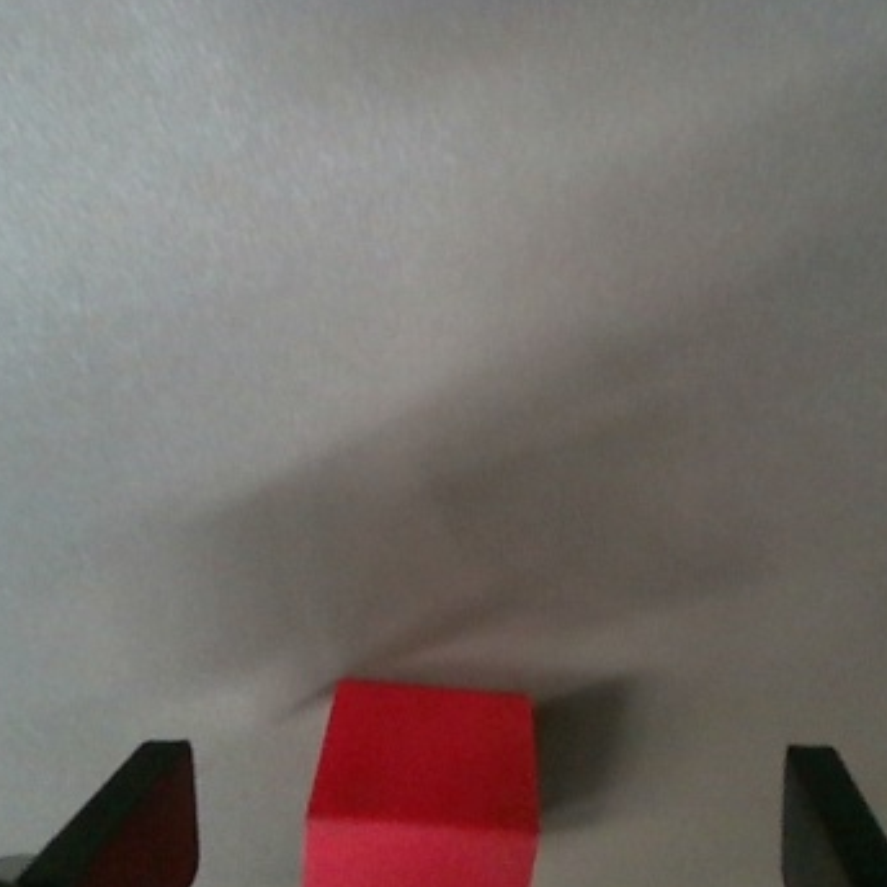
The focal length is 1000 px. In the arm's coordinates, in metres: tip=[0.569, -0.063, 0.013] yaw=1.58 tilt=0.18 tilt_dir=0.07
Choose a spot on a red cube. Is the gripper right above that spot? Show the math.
Red cube: pixel (421, 847)
Spot straight below the gripper: (489, 809)
Gap right in the picture ≈ -0.010 m
Gap up in the picture ≈ 0.005 m (measured in the arm's xy plane; from this camera angle, the point appears below the landing spot)
Picture right, in the arm's axes = (cos(yaw), sin(yaw)) = (cos(1.58), sin(1.58)) = (-0.009, 1.000)
Picture up, in the arm's axes = (-sin(yaw), cos(yaw)) = (-1.000, -0.009)
Move = gap right × picture right + gap up × picture up = -0.010 × (-0.009, 1.000) + 0.005 × (-1.000, -0.009) = (-0.005, -0.010) m
New position = tip + move = (0.569, -0.063) + (-0.005, -0.010) = (0.564, -0.073) m
Length of the move = √((-0.005)² + (-0.010)²) = 0.011 m
Lined up (within 0.02 m)? 0.011 < 0.02, so yes
